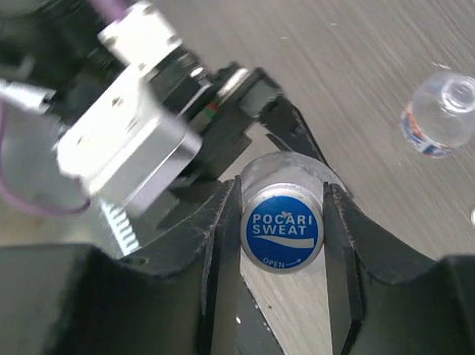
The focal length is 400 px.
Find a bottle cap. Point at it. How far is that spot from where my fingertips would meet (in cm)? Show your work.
Where the fingertips would meet: pixel (285, 190), depth ~ 14.9 cm
Bottle cap: pixel (281, 219), depth ~ 12.8 cm
Forward = object depth - fingertip depth = 12.8 - 14.9 = -2.1 cm
Right of the fingertips ~ -0.1 cm
Down from the fingertips ~ 0.7 cm
Distance = sqrt(forward**2 + right**2 + down**2) = sqrt((-2.1)**2 + (-0.1)**2 + 0.7**2) = 2.2 cm
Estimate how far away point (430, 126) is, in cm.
37.9
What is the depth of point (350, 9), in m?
0.569
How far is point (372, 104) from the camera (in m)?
0.539
